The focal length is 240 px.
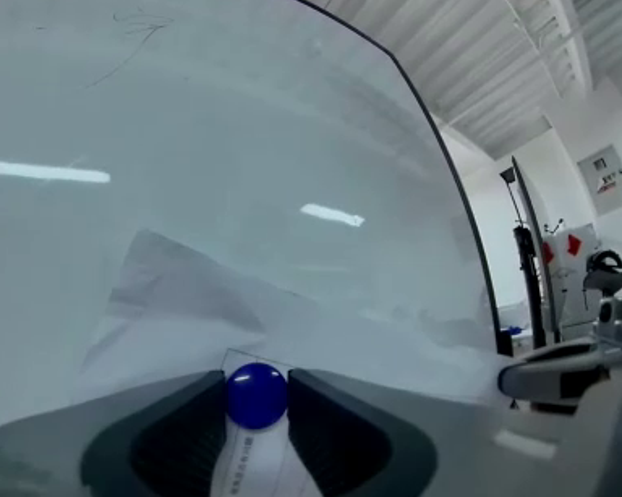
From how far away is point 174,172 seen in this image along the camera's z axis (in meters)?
0.108

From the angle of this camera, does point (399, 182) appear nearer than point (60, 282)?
No

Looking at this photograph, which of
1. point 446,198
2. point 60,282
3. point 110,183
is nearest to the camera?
point 60,282

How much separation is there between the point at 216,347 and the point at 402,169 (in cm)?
24.9

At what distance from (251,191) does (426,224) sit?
19.2 cm

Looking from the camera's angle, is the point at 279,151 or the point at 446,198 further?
the point at 446,198

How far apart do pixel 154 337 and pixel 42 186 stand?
8.7 cm

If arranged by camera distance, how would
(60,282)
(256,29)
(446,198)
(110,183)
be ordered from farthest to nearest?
(446,198)
(256,29)
(110,183)
(60,282)

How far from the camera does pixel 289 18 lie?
0.850 ft

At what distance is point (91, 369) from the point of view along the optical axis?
0.063 metres

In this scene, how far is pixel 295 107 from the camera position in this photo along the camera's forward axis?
0.186 metres

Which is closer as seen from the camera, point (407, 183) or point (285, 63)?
point (285, 63)

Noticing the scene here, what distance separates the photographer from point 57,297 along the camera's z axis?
0.062m

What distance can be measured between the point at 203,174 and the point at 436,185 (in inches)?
11.43

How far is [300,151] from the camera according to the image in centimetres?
17.0

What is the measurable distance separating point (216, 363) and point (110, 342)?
46mm

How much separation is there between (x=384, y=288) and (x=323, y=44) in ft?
1.040

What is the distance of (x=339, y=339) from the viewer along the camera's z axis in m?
0.140

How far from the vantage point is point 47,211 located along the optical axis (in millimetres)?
65

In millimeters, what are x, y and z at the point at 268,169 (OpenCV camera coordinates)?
(-25, -49, 146)

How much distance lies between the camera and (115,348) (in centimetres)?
7.2

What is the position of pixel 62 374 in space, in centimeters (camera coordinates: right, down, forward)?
(-8.9, 5.0, 5.5)

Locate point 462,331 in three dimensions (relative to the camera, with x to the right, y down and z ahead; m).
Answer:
(0.159, 0.083, 0.241)
